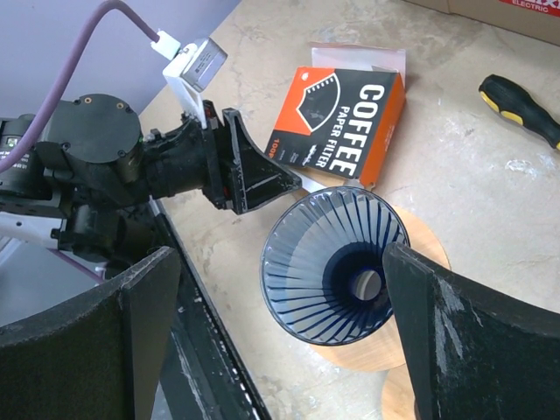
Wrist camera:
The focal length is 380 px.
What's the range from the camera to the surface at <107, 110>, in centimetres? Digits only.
27.7
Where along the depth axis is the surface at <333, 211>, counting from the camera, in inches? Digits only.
10.1
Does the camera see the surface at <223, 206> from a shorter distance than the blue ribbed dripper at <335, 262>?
no
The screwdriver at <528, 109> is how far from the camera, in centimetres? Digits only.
36.2
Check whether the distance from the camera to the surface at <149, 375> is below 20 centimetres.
yes
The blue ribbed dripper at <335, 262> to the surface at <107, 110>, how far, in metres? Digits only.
0.201
